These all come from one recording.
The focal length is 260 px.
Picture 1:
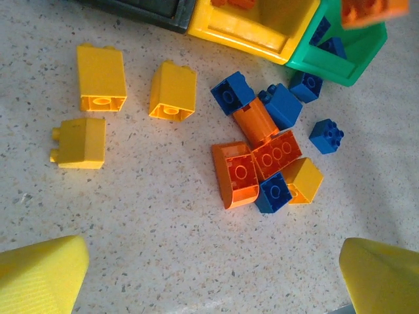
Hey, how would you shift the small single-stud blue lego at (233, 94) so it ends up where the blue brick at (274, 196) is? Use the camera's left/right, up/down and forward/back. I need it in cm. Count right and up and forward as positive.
[+4.2, -10.1, +0.7]
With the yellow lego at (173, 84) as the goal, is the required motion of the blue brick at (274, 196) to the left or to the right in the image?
left
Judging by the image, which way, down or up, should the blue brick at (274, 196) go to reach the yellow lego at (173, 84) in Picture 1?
up
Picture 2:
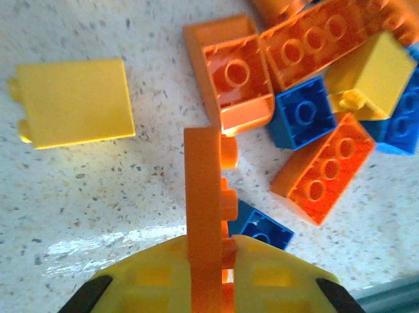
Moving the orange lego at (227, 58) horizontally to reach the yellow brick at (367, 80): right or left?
right
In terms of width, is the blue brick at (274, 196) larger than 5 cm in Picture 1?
No
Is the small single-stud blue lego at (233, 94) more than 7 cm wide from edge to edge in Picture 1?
No
